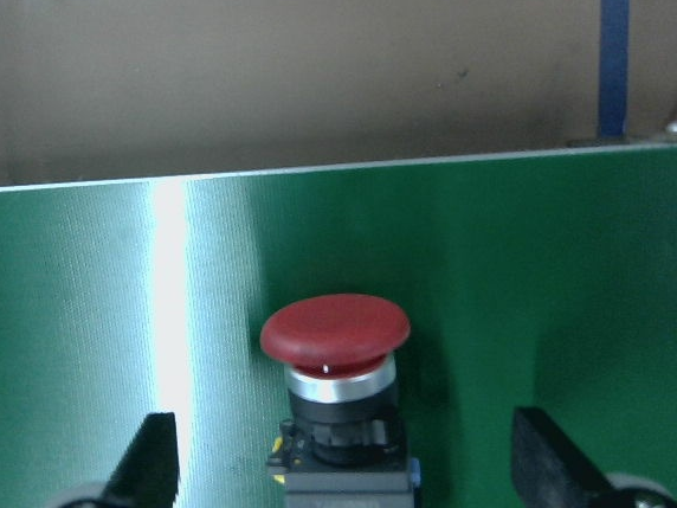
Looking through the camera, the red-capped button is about 0.144 m away.
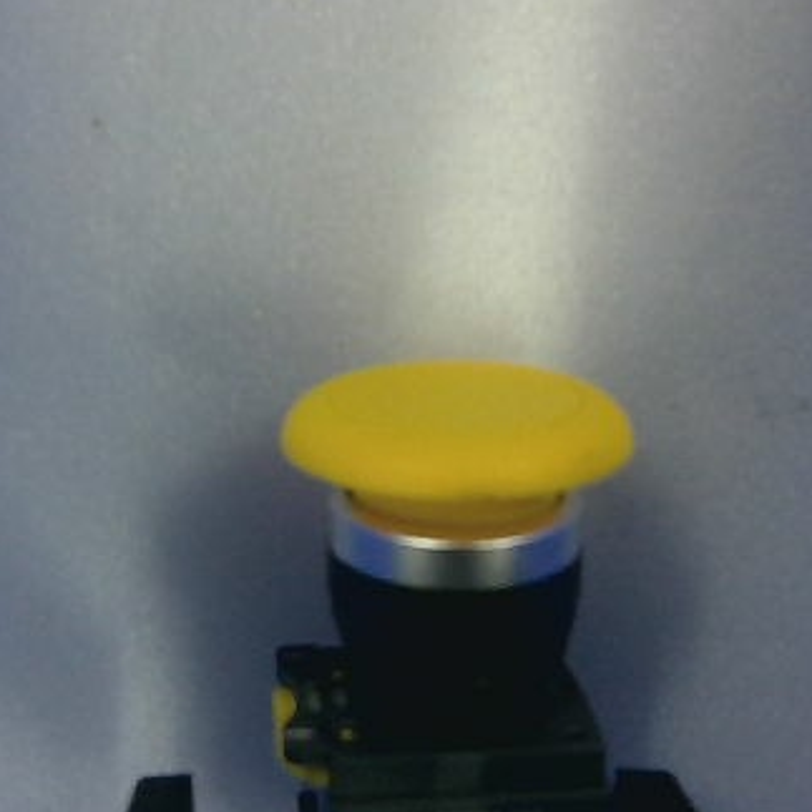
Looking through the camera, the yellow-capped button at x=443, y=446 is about 0.134 m away.
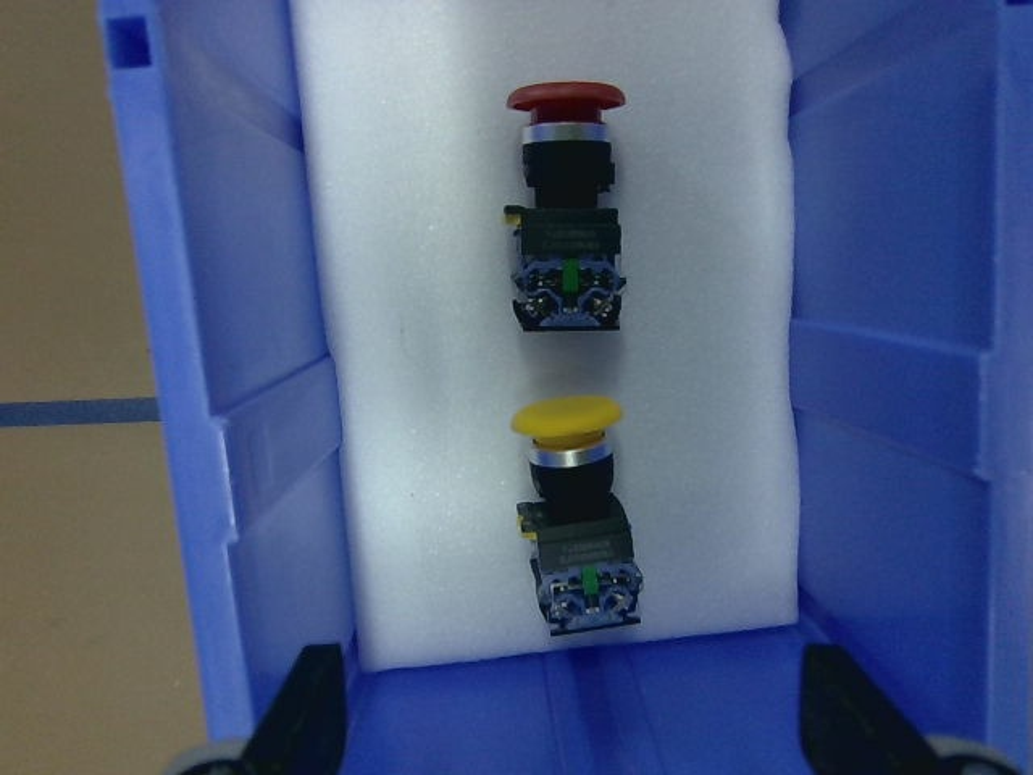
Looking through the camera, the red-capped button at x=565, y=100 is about 0.232 m away.
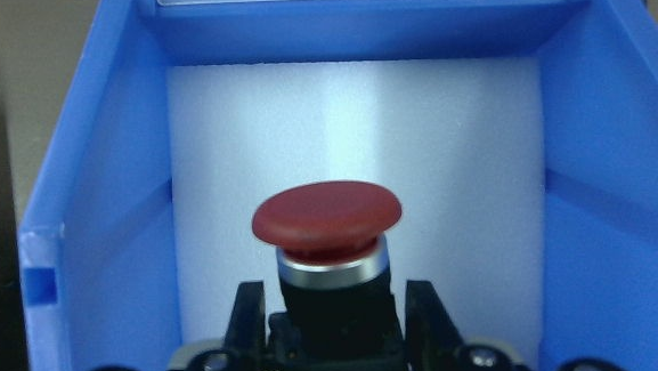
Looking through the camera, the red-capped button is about 0.137 m away.
